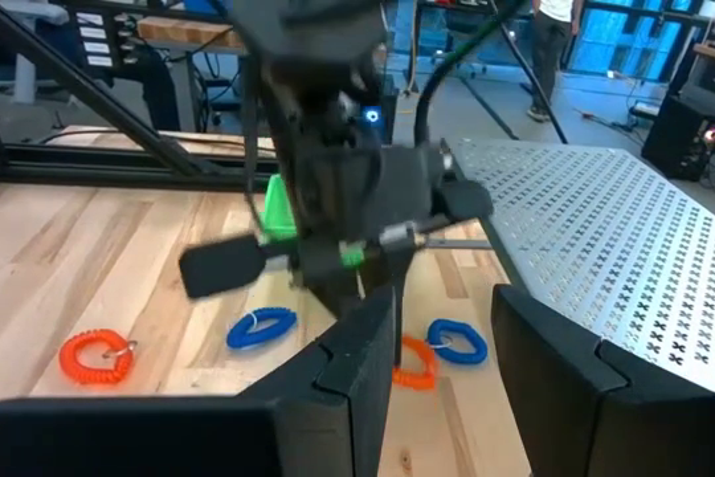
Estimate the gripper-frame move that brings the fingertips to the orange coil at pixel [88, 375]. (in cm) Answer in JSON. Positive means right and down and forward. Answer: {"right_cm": -24.7, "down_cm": 14.8, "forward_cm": 16.1}
